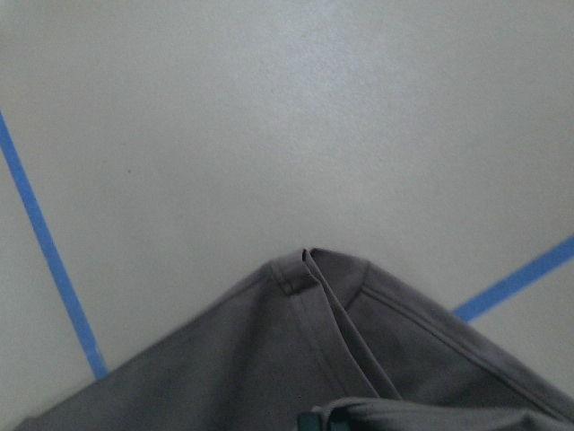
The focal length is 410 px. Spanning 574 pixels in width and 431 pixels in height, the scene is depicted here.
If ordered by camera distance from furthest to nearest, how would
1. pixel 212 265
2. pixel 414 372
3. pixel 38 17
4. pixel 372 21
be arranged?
pixel 38 17
pixel 372 21
pixel 212 265
pixel 414 372

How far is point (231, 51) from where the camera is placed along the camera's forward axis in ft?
0.95

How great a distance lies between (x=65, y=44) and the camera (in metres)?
0.32

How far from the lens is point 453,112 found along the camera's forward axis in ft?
0.83

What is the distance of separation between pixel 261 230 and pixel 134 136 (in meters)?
0.12

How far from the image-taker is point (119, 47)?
12.13 inches

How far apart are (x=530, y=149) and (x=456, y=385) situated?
0.14 meters

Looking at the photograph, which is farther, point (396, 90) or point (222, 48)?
point (222, 48)

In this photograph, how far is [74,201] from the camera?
0.28 metres

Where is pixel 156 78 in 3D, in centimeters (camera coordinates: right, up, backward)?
(-9.4, 9.7, -29.6)

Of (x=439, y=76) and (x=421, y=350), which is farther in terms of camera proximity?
(x=439, y=76)

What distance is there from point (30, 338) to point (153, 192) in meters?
0.12

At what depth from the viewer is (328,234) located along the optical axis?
249 mm

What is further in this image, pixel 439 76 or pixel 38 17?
pixel 38 17

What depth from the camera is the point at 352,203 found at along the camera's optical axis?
0.825 feet

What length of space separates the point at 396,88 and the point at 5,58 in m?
0.30

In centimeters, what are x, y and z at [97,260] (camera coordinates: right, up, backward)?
(-12.5, -3.0, -27.1)

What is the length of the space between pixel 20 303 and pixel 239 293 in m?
0.15

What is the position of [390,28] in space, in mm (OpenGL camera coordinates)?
(68, 123, -275)

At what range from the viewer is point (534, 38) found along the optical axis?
0.26 m

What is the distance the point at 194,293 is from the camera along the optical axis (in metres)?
0.26

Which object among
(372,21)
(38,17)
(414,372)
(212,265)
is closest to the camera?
(414,372)
